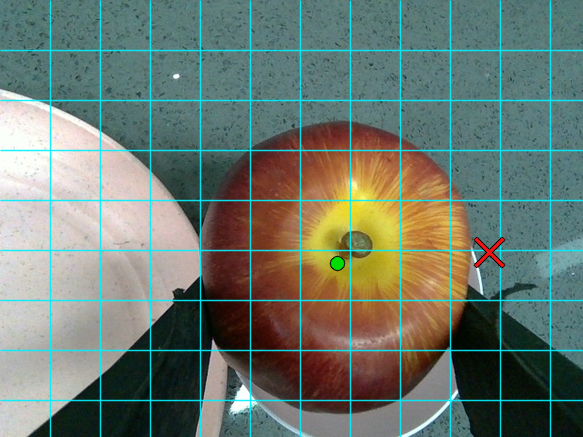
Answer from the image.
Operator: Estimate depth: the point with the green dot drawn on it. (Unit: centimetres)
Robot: Maybe 8.2 centimetres.
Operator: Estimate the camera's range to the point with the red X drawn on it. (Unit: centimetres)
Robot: Depth: 22.9 centimetres.
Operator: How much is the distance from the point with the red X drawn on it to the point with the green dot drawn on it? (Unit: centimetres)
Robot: Roughly 18.7 centimetres in a straight line.
